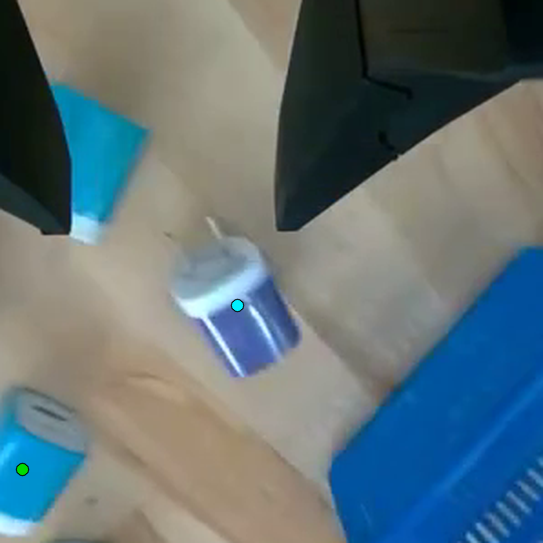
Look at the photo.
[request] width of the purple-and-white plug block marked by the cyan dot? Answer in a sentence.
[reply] For the purple-and-white plug block marked by the cyan dot, the width is 2.7 centimeters.
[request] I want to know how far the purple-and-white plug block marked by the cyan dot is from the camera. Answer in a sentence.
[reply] The purple-and-white plug block marked by the cyan dot sits 17.9 centimeters from the camera.
